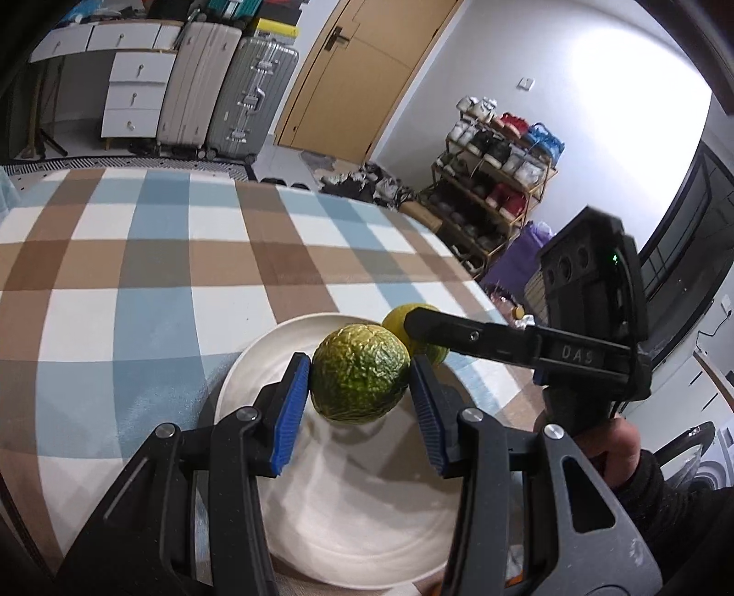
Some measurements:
Please report how much more distance separates the camera from the spot at (526, 180) than from the white plate at (257, 367).
[a] 34 inches
[b] 85 inches
[c] 54 inches
-> [c]
Out of the shoe rack at (496, 170) and the bumpy dark green round fruit at (360, 372), which one is the farther away?
[a] the bumpy dark green round fruit
[b] the shoe rack
-> [b]
Need depth of the spot at (257, 346) from the camera.
[a] 8 inches
[b] 5 inches
[c] 2 inches
[d] 3 inches
-> [a]
Which one is less deep in the scene, the spot at (354, 70) or the spot at (489, 157)?
[a] the spot at (354, 70)
[b] the spot at (489, 157)
-> [b]
Check whether the distance from the camera to the spot at (400, 137) exceeds 200 inches.
[a] No
[b] Yes
-> [a]
What's the distance from my viewpoint to the spot at (248, 261)?
[a] 13 inches
[b] 7 inches
-> [a]
